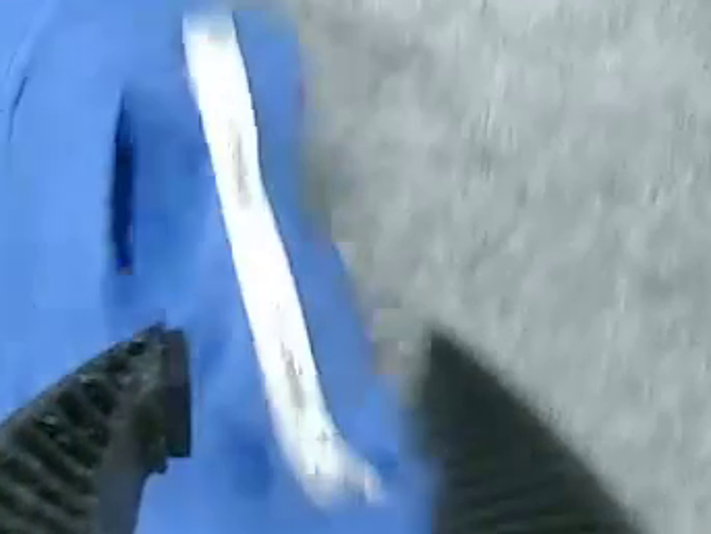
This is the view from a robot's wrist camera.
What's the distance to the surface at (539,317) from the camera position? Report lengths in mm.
236
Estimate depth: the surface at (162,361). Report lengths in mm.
124
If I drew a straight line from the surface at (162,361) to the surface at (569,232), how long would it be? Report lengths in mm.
138
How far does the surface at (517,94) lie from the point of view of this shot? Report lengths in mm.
233
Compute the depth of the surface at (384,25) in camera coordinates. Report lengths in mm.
225
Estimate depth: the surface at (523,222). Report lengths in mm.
235
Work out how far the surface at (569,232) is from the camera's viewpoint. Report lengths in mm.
237
